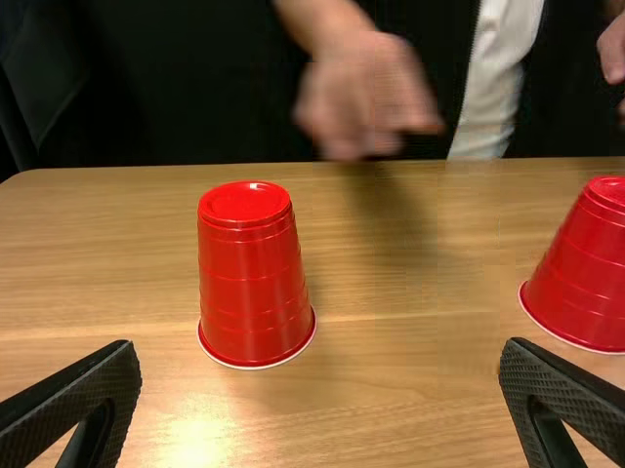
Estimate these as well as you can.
Question: The point at 414,23 or the point at 290,294: which one is nearer the camera?
Answer: The point at 290,294

Question: Is it the case that the point at 167,164 is closer to the camera than the point at 166,207? True or false?
Answer: False

Question: I want to know how far the point at 167,164 is from the point at 290,294.
Answer: 46.2 centimeters

Question: Does the point at 570,81 fall at a range of less than 85 centimeters from the camera? True or false?
Answer: True

Question: how far away is the point at 166,207 from the point at 94,409
Answer: 45.1 centimeters

